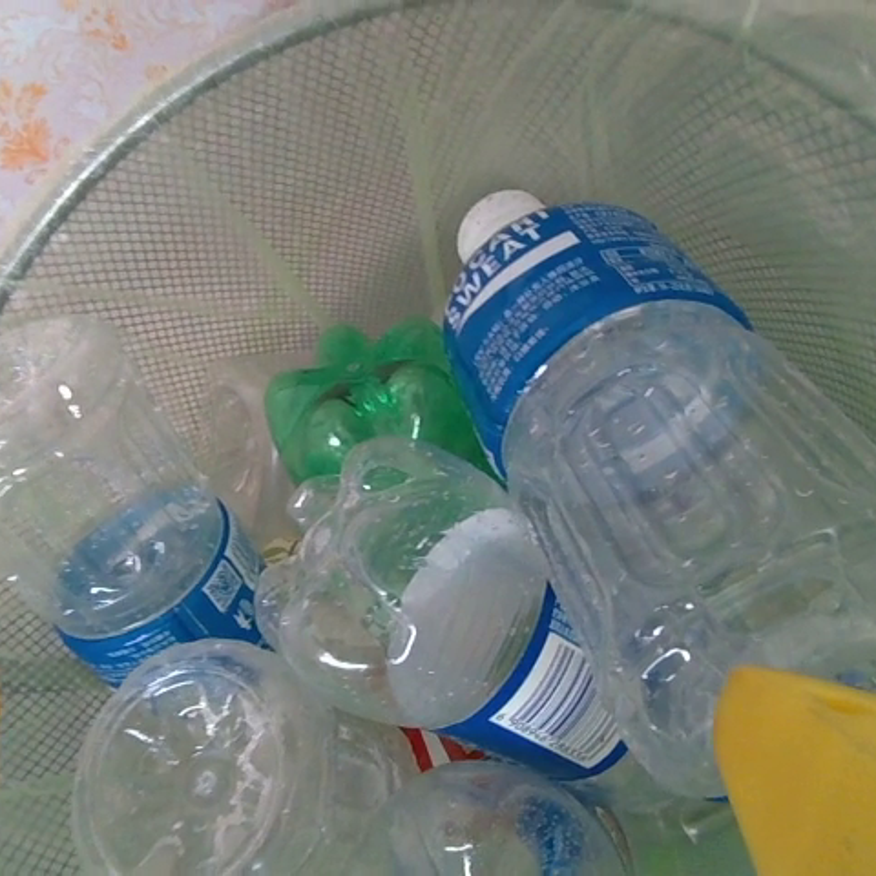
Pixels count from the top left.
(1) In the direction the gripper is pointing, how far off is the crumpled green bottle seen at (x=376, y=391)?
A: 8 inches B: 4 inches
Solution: B
